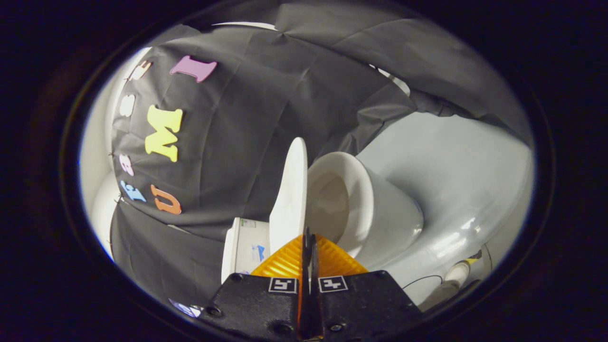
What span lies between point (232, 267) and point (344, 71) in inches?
43.27

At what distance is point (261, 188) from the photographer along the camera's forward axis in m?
1.131

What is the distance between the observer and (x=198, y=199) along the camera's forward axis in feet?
3.281

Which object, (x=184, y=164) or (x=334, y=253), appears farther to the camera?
(x=184, y=164)

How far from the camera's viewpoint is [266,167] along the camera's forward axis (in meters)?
1.039

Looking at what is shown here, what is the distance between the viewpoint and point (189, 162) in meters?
0.815

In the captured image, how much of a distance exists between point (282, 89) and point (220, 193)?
953mm

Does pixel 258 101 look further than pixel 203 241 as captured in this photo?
No

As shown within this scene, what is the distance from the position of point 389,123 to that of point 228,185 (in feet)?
3.915

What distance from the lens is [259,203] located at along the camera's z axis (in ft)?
3.982

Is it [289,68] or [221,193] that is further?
[221,193]

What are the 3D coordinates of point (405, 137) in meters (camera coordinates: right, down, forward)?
(0.480, -0.205, 0.627)

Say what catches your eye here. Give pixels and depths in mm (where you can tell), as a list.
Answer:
- thin white lid (290, 190)
- thin dark cable (438, 276)
- tank (244, 247): 475 mm
- glossy white floor (456, 180)

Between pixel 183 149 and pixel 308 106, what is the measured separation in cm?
88.4

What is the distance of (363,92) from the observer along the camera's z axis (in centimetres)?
70.6

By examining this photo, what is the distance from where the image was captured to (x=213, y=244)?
1.123 metres

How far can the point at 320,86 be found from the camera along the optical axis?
731mm

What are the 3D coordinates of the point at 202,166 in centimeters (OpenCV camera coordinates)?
(-73.1, -6.0, 86.9)
